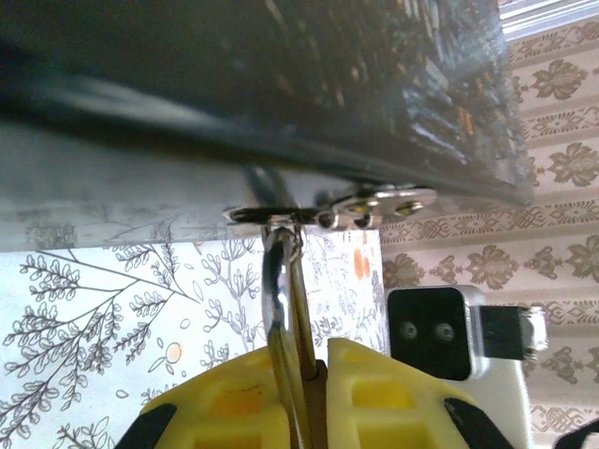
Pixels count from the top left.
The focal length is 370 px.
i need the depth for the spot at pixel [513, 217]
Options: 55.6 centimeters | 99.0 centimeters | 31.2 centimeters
55.6 centimeters

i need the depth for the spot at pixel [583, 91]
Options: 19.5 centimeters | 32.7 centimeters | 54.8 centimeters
54.8 centimeters

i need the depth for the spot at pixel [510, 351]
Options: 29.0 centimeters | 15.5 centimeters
15.5 centimeters

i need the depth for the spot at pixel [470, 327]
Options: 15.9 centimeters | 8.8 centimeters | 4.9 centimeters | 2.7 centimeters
15.9 centimeters

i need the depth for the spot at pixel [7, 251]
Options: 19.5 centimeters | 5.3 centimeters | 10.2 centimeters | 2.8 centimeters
10.2 centimeters

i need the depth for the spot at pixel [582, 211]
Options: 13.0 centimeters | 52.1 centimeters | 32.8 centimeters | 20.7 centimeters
52.1 centimeters

